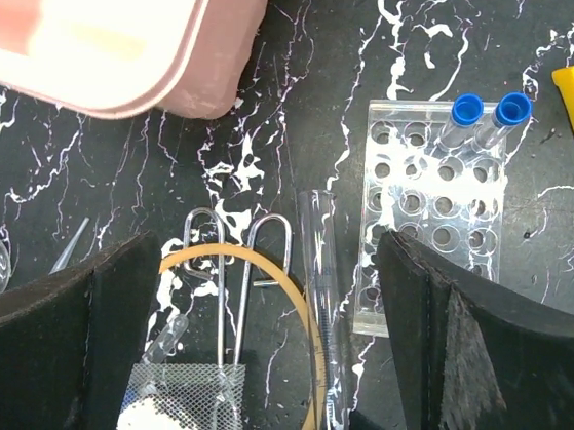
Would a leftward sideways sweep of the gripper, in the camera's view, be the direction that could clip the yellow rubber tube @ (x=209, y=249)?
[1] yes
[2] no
[1]
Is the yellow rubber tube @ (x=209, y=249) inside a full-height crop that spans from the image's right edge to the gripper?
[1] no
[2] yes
[1]
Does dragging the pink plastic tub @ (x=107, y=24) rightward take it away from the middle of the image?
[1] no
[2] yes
[1]
